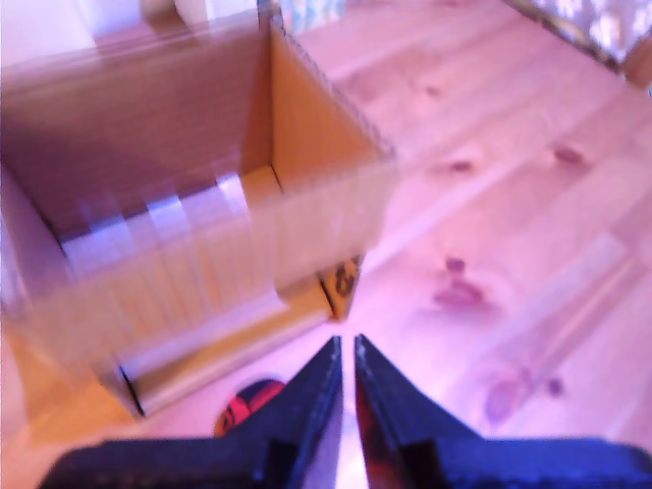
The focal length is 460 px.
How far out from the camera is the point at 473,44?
530 millimetres

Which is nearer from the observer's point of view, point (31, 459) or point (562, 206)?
point (31, 459)

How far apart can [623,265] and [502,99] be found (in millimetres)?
208

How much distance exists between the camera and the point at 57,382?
299mm

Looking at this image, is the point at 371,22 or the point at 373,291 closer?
the point at 373,291

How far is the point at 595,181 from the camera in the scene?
43.8cm

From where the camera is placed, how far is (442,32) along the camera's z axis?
0.538 m

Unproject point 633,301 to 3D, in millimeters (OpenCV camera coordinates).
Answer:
(245, 42, 373)

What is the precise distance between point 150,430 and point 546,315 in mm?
296

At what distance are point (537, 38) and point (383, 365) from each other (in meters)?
0.573

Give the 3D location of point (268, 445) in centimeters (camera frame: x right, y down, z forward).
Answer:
(-0.7, 2.3, 5.4)

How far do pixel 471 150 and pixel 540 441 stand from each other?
42.3 centimetres

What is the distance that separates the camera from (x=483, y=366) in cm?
33.2

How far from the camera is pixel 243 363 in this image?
0.316 meters

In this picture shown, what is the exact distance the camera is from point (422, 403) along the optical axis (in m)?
0.089

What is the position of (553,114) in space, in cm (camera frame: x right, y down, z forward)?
(23.4, -14.0, 48.3)

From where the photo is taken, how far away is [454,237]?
0.389 metres

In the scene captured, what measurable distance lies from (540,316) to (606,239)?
0.109m

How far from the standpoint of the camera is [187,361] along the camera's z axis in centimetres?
30.9

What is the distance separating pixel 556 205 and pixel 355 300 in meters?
0.214

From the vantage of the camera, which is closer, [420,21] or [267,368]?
[267,368]
